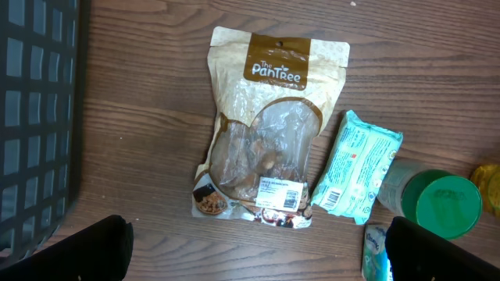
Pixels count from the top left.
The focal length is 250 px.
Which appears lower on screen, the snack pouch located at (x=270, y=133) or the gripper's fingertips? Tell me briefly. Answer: The gripper's fingertips are lower in the photo.
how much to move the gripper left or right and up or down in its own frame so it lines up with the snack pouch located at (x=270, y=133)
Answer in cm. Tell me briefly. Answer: It's 2.2 centimetres to the right and 4.5 centimetres down.
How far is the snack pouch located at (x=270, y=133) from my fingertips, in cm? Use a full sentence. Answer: The snack pouch located at (x=270, y=133) is located 19.3 centimetres from the end effector's fingertips.
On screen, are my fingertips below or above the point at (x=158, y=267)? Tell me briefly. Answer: The fingertips appear above the point at (x=158, y=267) in the picture.
